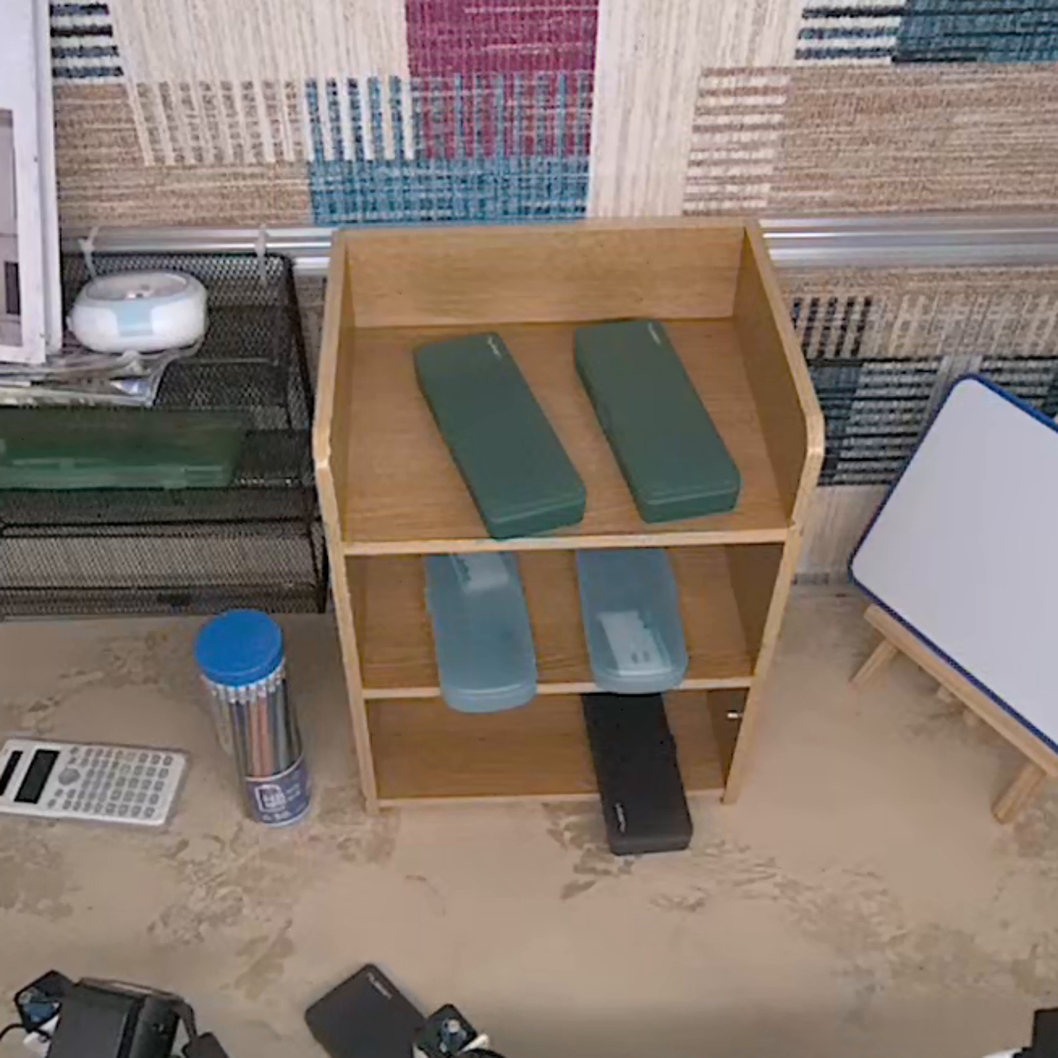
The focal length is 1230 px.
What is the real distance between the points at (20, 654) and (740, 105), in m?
0.815
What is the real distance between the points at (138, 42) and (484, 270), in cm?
28.6
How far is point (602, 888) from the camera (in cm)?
102.6
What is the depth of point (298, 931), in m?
1.005
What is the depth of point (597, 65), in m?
0.870
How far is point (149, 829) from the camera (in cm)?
106.0
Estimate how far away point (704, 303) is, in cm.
96.9
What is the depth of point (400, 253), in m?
0.932
